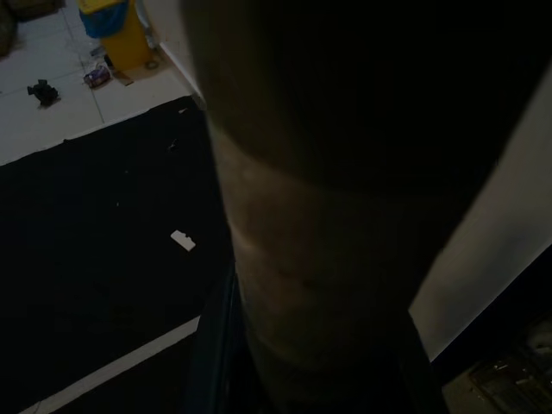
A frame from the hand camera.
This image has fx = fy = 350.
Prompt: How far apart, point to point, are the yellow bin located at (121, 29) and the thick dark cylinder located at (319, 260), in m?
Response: About 1.026 meters, straight-line.

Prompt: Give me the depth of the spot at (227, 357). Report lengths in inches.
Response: It's about 2.4 inches away.

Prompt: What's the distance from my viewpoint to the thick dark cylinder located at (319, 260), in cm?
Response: It's 5.2 centimeters away.

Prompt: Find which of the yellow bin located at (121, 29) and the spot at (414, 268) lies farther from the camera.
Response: Probably the yellow bin located at (121, 29).

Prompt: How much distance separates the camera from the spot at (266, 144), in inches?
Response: Depth: 1.8 inches.

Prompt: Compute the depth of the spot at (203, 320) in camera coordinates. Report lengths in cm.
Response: I'd estimate 6.9 centimeters.

